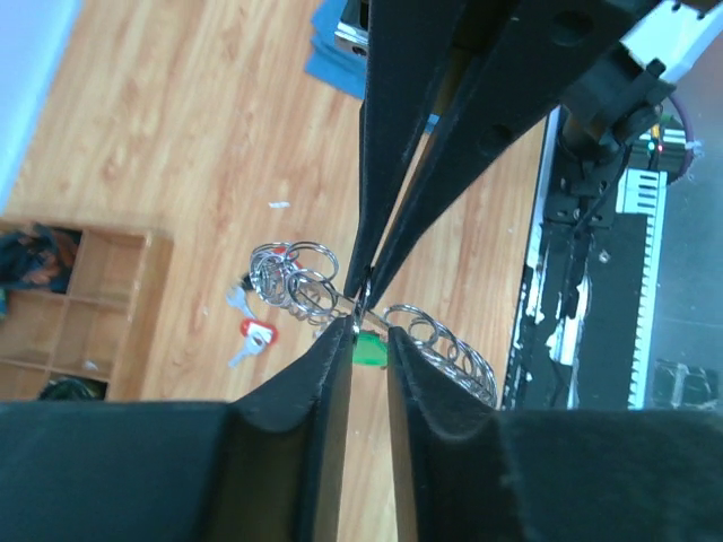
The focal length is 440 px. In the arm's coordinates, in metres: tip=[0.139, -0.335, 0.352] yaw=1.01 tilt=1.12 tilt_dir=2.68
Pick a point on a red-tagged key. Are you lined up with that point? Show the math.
Red-tagged key: at (252, 326)
Going straight down, the gripper lands at: (431, 366)
Offset right in the image ≈ -0.206 m
Offset up in the image ≈ 0.041 m
Image right, in the arm's axes = (cos(yaw), sin(yaw)) = (cos(1.01), sin(1.01)) = (0.532, 0.847)
Image up, in the arm's axes = (-sin(yaw), cos(yaw)) = (-0.847, 0.532)
Move = offset right * image right + offset up * image up = -0.206 * (0.532, 0.847) + 0.041 * (-0.847, 0.532) = (-0.144, -0.153) m
Goal = tip + move = (0.139, -0.335) + (-0.144, -0.153) = (-0.005, -0.488) m
Length of the move = sqrt((-0.144)^2 + (-0.153)^2) = 0.210 m
Lined up (within 0.02 m)? 0.210 >= 0.02, so no
